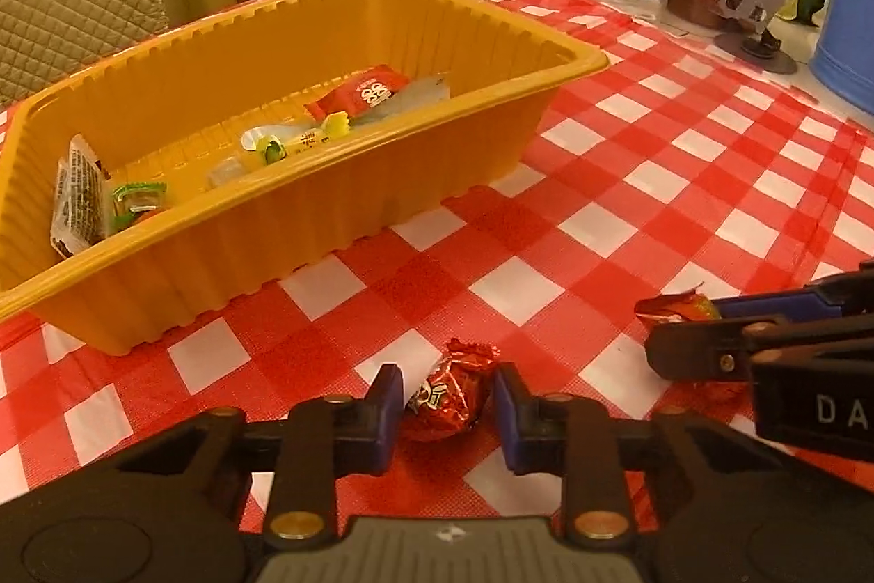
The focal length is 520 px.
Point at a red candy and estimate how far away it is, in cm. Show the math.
Pixel: (447, 400)
Edge pixels: (427, 442), (477, 342)
Size in pixels = √((477 - 427)² + (442 - 342)²) = 112 px
Real size ≈ 3.3 cm
Depth = focal length × real size / size in pixels = 520 × 3.3 / 112 = 15.3 cm
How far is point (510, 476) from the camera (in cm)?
14.8
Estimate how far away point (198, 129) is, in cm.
30.2
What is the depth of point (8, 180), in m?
0.17
